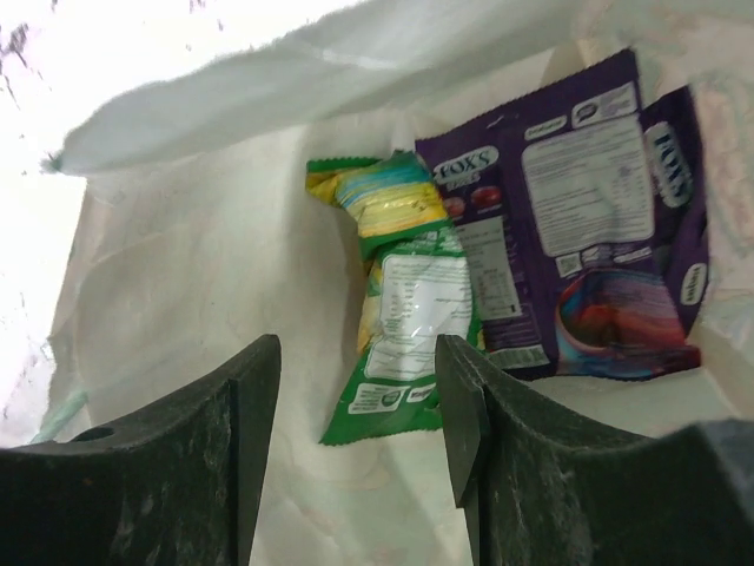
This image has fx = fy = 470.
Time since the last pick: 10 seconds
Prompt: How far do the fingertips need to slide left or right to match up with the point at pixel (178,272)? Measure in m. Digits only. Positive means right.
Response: -0.084

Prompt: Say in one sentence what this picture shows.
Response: A crumpled green and yellow wrapper and a dark purple packet lie on a whitish plastic liner, with my two black gripper fingers in the foreground.

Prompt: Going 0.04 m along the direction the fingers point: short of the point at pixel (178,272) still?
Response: Yes

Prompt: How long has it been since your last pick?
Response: 10 seconds

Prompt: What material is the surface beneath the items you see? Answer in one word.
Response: Plastic

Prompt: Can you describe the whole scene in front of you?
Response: I'm looking down into a pale, wrinkled plastic liner that holds two pieces of packaging. A crumpled green and yellow wrapper lies near the middle, and a flattened dark purple packet with printed text lies to its right. My two black gripper fingers reach in from the bottom of the view.

